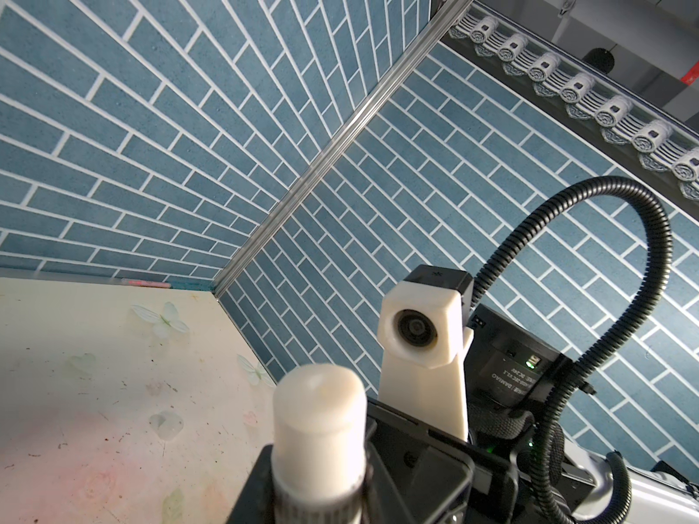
How much distance separates the camera from the point at [63, 135]? Answer in a sentence. -> I'd say 34.4 cm.
Between the point at [159, 109] and the point at [146, 315], which is at greater depth? Answer in a sentence. -> The point at [146, 315] is further away.
Compute the depth of the point at [533, 114] in camera coordinates. Tell me briefly. -> 70.7 cm from the camera.
If you stretched a string from the point at [146, 315] straight to the point at [233, 64], how long would it be? Tell me briefly. -> Somewhere around 43.5 cm.
Would you say the point at [142, 278] lies more than 130 cm from where the camera is? Write 1 for yes and 0 for no. -> 0
